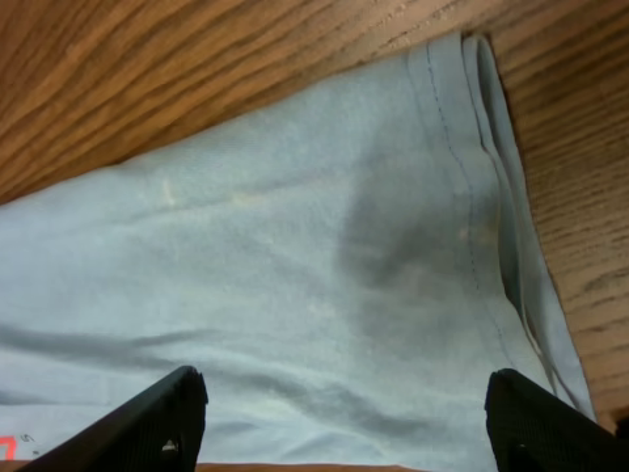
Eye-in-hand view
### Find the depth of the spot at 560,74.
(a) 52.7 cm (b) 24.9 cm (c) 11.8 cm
c

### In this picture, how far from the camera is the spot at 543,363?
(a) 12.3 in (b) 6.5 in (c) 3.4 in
b

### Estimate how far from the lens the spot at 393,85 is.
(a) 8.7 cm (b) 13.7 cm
b

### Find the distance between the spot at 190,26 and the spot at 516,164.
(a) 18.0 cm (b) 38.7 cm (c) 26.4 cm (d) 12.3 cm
d

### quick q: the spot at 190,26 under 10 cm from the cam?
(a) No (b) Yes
a

